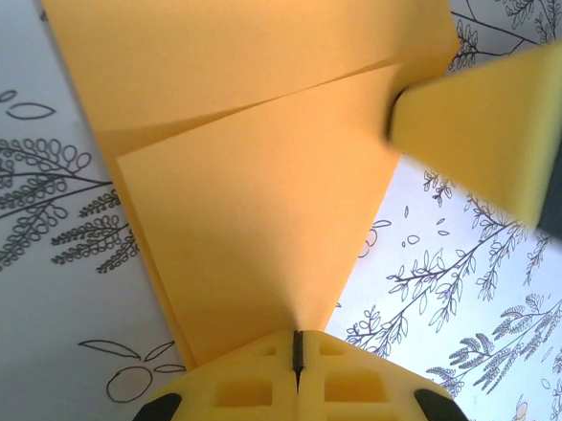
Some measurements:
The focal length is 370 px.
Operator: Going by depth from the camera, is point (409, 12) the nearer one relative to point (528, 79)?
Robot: nope
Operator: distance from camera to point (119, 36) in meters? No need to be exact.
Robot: 0.06
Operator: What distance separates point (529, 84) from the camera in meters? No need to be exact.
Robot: 0.06
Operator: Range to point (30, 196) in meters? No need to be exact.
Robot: 0.06
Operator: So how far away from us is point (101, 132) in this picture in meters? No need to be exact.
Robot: 0.06
